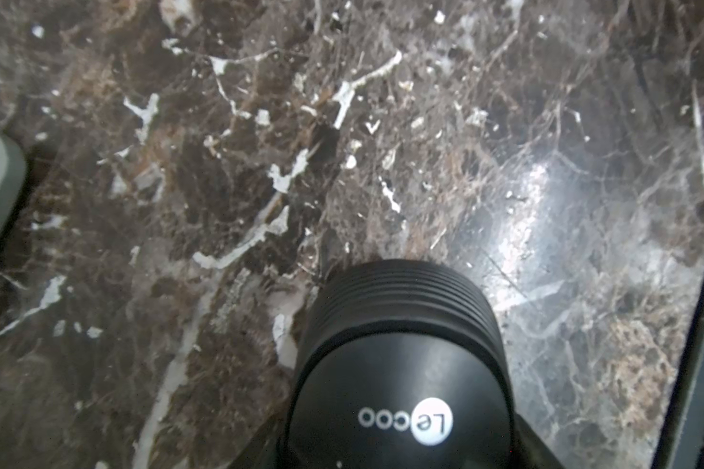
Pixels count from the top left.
<question>what's the in-plane offset to the black mouse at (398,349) from the tool tip's line
In centimetres, please.</question>
<answer>0.1 to the right; 3.7 up</answer>
<question>Distance of the black mouse from the lens (centimetres)? Number only.</question>
<answer>7.1</answer>
